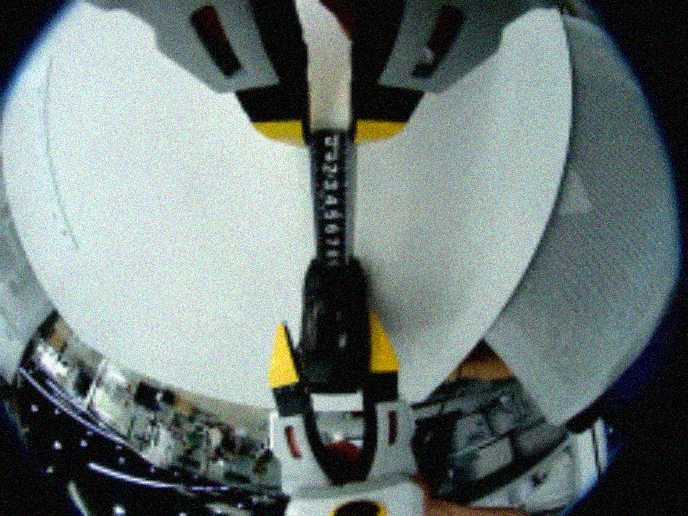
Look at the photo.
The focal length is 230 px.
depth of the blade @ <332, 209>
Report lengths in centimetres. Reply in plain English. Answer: Roughly 13.8 cm.
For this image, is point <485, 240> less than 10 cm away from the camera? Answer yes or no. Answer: no
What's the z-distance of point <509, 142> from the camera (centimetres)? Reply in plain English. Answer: Estimated at 11.8 cm.
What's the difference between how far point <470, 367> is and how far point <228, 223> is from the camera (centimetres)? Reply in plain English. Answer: I'd say 49.0 cm.
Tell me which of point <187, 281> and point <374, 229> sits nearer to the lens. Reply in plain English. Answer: That would be point <374, 229>.
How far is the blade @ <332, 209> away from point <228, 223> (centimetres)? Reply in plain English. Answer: I get 8.0 cm.
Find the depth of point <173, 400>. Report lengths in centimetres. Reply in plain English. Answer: Approximately 287.5 cm.
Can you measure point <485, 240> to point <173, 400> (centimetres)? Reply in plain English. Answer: Just about 511.4 cm.
